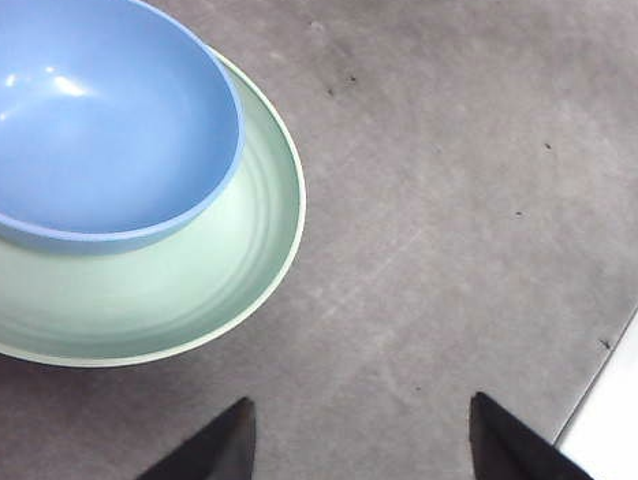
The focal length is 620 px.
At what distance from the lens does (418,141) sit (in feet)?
1.39

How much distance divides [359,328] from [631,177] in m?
0.30

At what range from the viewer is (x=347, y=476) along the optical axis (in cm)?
30.1

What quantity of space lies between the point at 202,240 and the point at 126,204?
0.128ft

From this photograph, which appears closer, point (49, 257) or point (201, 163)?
point (49, 257)

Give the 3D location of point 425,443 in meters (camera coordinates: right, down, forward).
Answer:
(0.057, 0.109, 0.324)

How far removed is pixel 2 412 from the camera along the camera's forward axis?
265 millimetres

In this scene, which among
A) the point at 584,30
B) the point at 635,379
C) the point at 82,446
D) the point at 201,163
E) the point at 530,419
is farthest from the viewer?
the point at 584,30

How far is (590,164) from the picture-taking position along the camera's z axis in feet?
1.59

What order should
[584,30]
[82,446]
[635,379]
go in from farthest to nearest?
[584,30], [635,379], [82,446]

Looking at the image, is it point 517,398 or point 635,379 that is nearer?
point 517,398

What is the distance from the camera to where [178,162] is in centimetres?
32.0

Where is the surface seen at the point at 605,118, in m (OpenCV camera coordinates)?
(0.246, -0.104, 0.522)

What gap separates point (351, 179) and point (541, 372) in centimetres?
16.8

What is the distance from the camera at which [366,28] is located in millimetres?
456

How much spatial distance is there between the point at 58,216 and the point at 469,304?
23.2 centimetres

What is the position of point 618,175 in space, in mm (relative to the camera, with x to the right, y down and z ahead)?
(243, -52, 492)

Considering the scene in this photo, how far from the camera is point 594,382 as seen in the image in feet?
1.26

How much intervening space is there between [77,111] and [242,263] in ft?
0.35

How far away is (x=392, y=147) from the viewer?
413 millimetres

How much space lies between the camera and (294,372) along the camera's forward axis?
1.044 ft

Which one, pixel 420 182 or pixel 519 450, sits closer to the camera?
pixel 519 450

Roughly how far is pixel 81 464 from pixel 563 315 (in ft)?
0.98
